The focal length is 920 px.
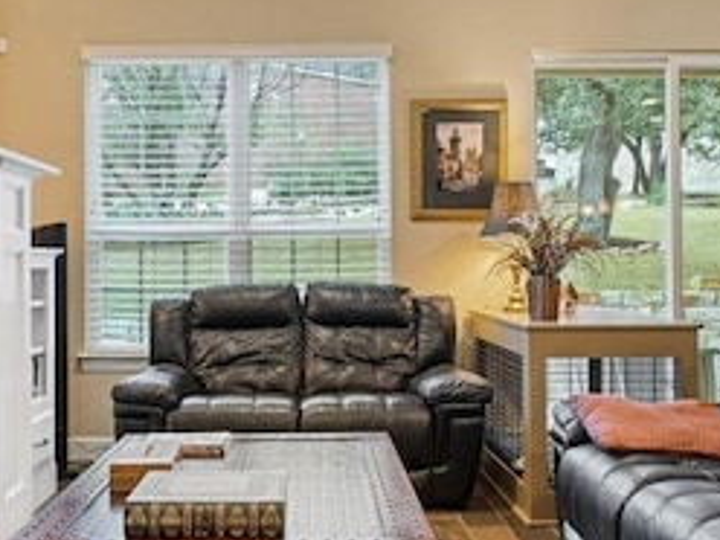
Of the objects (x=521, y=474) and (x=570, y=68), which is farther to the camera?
(x=570, y=68)

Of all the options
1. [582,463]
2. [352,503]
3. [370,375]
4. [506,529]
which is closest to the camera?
[352,503]

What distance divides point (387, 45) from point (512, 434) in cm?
221

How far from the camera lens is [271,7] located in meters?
5.12

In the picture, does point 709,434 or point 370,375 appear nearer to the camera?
point 709,434

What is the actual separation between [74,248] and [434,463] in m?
2.38

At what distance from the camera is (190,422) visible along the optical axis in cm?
408

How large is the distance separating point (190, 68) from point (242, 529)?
364 centimetres

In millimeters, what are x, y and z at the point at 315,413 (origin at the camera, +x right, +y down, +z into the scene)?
(-205, 635, 4129)

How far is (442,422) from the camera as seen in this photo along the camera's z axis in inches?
163

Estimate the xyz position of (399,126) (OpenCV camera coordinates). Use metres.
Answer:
(0.22, -0.81, 5.19)

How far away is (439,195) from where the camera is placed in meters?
5.20

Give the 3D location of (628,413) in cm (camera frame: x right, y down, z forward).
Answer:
(91, 48, 320)

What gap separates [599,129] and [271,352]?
7.49 feet

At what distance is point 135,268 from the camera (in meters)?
5.21

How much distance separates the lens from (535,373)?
406cm

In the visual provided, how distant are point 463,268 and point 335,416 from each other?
1497 mm

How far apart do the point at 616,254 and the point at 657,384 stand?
0.88 m

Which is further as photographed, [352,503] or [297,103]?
[297,103]

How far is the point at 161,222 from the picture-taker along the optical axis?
5.20 m

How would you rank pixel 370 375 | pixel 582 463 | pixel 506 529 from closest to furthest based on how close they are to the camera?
pixel 582 463, pixel 506 529, pixel 370 375

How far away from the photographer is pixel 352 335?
4.78m

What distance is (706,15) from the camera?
17.2 ft
